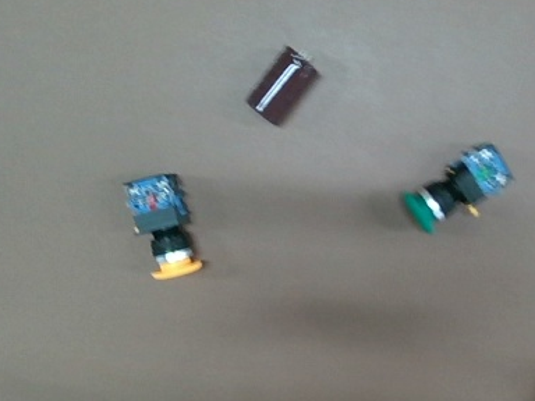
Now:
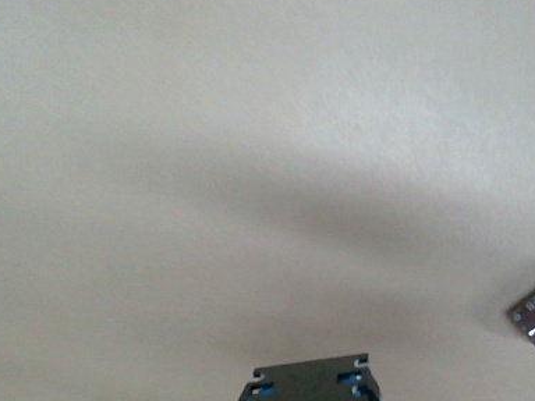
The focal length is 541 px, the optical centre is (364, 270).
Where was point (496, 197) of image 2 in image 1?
out of view
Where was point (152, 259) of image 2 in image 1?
out of view
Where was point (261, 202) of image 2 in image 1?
[19, 41]
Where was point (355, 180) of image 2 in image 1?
[93, 6]
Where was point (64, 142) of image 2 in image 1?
out of view
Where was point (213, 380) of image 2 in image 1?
[24, 211]
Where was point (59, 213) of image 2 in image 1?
out of view
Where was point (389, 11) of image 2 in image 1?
out of view
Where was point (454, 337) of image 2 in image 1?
[213, 133]
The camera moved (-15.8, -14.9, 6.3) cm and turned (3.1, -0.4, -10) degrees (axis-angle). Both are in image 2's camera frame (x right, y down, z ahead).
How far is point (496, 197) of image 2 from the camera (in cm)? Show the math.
Same point in image 1: out of view, so can't triangulate
Depth ~ 34.7 cm
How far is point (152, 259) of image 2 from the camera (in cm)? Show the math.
Same point in image 1: out of view, so can't triangulate
Depth ~ 36.3 cm
